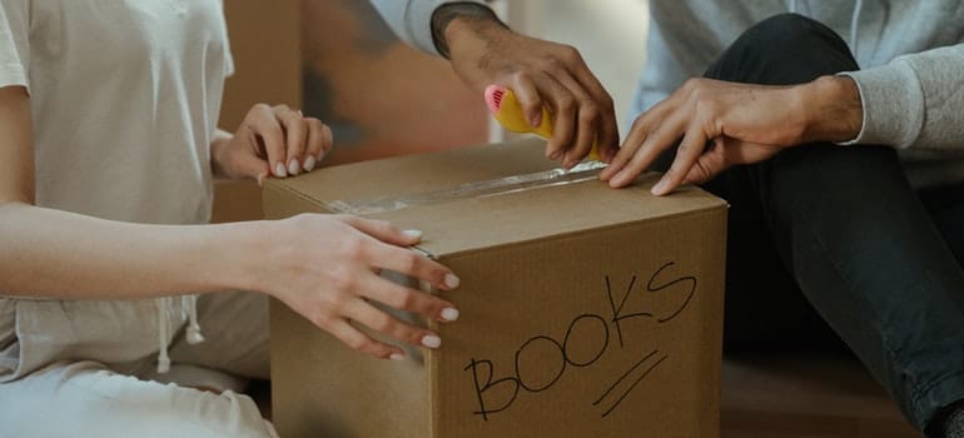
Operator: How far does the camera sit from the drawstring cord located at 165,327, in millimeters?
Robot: 1725 mm, roughly.
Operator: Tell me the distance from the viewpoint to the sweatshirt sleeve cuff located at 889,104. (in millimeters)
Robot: Around 1575 mm.
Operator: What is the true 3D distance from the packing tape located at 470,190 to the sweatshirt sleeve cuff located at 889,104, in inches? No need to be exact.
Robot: Estimated: 13 in.
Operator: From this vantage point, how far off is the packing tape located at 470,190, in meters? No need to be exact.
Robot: 1.57 m from the camera.
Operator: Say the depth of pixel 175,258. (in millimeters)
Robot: Roughly 1473 mm from the viewpoint.
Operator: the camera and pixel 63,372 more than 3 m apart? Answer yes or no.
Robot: No
